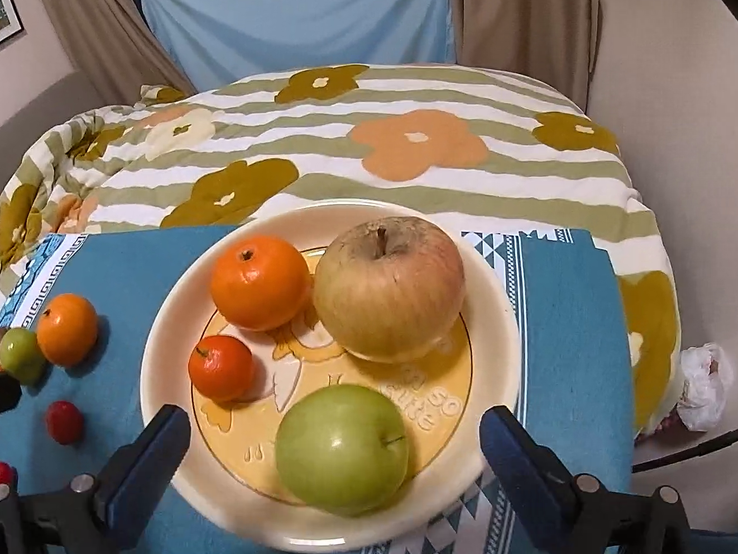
Of the two, the cream plate and the yellow-red apple near (388, 288), the one nearest the camera is the yellow-red apple.
Comparing the green apple near (341, 448) with the small mandarin, the nearer to the camera is the green apple.
From where the picture was taken, the large orange is about 17.4 centimeters away.
Edge to edge, the large orange spans 5.5 centimeters.
